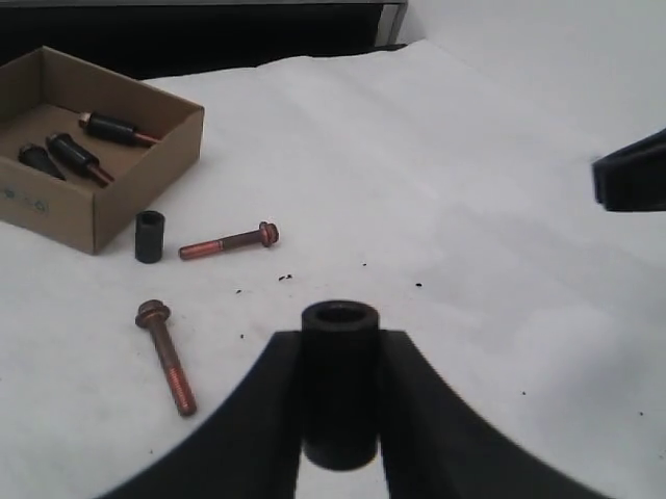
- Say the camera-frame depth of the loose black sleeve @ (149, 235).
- 33.5 cm
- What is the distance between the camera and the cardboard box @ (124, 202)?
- 35.2 cm
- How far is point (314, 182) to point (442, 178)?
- 14.9 cm
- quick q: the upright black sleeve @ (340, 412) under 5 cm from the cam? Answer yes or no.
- no
